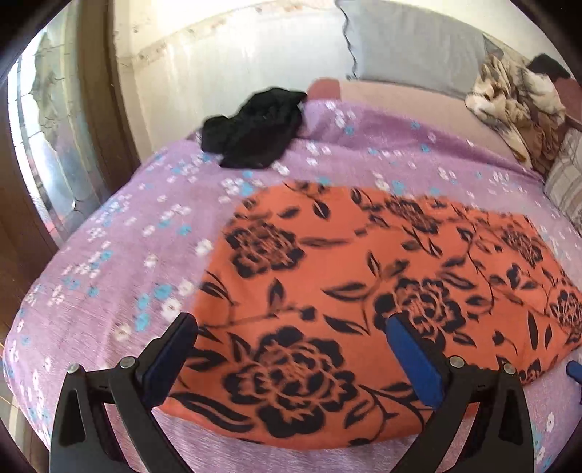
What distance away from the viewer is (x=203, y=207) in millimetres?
330

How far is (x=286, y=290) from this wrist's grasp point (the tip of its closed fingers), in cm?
3.6

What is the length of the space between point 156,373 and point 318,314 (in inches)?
4.37

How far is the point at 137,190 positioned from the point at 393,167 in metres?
0.602

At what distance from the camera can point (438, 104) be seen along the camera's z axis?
0.424 metres

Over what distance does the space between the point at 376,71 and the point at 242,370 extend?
787mm

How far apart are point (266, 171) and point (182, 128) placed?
0.754 metres

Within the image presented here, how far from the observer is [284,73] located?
0.645 m

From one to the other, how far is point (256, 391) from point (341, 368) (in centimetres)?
5.4

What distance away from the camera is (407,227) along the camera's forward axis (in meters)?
0.208

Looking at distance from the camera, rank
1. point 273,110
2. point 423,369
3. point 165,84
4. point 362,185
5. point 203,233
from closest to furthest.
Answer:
point 423,369
point 203,233
point 362,185
point 273,110
point 165,84

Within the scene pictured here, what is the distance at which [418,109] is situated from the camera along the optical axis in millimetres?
432

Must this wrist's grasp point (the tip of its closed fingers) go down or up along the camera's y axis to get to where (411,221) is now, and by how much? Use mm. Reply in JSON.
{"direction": "up", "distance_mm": 66}

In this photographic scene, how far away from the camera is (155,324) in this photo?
0.168 metres

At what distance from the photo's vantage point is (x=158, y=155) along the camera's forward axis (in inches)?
24.58

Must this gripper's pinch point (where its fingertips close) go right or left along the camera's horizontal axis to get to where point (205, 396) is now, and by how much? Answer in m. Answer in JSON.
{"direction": "left", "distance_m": 0.052}

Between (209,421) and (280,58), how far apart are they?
3.153 ft

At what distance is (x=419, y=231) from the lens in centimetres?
20.3

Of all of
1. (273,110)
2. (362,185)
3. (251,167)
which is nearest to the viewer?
(362,185)

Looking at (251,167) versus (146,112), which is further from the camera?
(146,112)

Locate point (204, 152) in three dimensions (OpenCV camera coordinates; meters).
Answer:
(-0.237, -0.270, 0.548)

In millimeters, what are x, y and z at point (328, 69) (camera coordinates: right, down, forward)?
(141, -658, 608)

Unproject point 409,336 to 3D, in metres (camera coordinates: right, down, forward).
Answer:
(0.052, 0.038, 0.082)

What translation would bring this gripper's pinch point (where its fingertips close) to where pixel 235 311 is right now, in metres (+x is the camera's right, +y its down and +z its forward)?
(-0.040, 0.010, 0.025)

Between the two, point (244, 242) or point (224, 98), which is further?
point (224, 98)

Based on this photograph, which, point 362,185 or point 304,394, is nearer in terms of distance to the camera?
point 304,394

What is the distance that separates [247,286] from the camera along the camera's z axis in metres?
0.170
